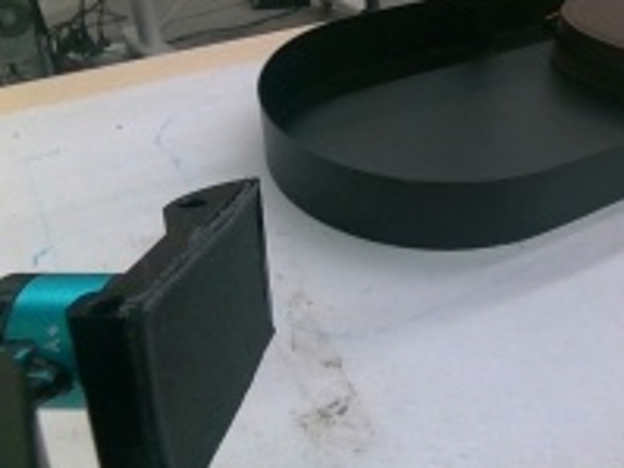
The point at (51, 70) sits 152 centimetres from the camera.
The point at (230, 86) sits 35 centimetres from the camera.
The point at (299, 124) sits 31 centimetres from the camera.
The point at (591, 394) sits 18 centimetres from the camera.
